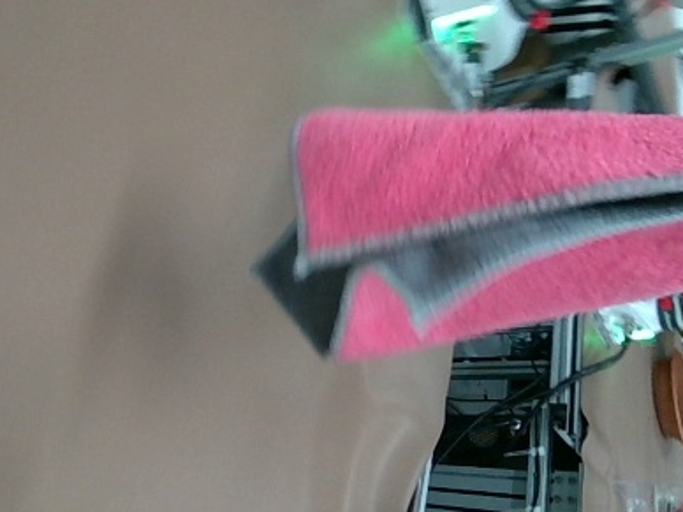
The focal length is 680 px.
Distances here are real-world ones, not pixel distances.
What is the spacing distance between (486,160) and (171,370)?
329mm

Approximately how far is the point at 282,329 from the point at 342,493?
0.629 ft

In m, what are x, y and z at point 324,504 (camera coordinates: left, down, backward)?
(0.018, 0.250, -0.680)

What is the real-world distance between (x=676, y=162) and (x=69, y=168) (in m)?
0.380

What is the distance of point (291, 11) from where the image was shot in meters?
0.739

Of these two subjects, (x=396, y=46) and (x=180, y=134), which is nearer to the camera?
(x=180, y=134)

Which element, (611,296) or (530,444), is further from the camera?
(530,444)

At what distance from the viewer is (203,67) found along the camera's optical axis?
610mm

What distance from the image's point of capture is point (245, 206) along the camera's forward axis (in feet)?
2.085

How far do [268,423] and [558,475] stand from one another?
103.9 cm

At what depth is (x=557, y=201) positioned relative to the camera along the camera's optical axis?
0.299 meters

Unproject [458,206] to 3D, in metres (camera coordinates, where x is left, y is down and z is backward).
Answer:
(-0.050, -0.021, -0.306)

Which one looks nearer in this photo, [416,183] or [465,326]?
[416,183]

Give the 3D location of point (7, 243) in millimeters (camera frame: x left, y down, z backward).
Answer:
(219, -8, -428)

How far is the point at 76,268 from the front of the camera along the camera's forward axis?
18.51 inches

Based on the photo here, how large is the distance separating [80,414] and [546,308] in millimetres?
314

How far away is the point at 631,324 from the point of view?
166.1cm

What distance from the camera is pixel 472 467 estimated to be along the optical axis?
1606 mm

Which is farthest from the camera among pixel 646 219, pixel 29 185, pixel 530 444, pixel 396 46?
pixel 530 444

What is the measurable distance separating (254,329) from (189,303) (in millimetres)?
85

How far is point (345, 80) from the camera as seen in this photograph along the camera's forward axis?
81.8cm

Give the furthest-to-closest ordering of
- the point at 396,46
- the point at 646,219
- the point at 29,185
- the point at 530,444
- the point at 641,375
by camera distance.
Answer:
the point at 641,375 → the point at 530,444 → the point at 396,46 → the point at 29,185 → the point at 646,219

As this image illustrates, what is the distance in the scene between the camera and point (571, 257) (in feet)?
1.074
